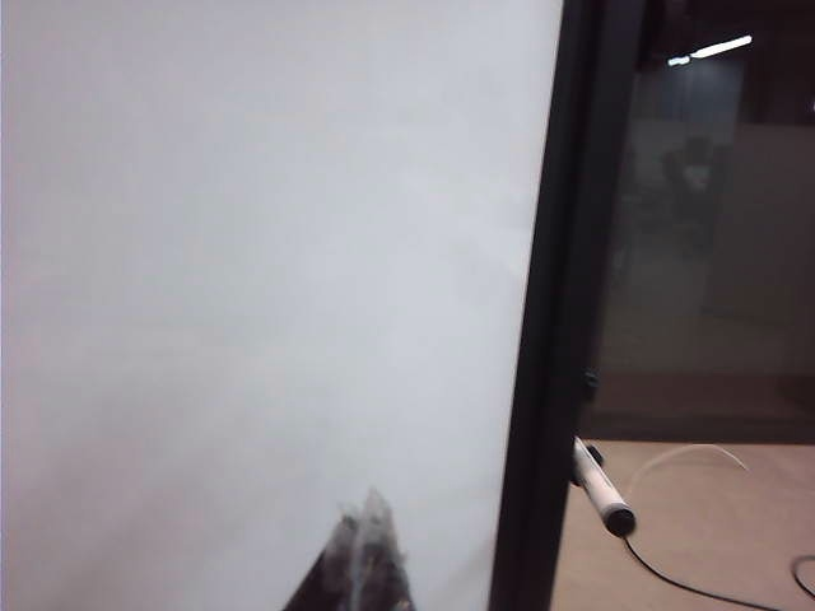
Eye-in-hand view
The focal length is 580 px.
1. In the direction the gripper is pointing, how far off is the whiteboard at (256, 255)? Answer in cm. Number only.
21
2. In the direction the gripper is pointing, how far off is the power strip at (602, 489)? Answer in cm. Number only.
15
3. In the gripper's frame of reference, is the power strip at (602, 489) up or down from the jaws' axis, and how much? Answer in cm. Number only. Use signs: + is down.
16
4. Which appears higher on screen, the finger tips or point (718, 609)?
the finger tips
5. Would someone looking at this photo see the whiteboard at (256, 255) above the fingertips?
yes
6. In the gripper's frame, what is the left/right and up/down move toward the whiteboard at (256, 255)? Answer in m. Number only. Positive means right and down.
[-0.08, 0.06]
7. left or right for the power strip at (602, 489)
right
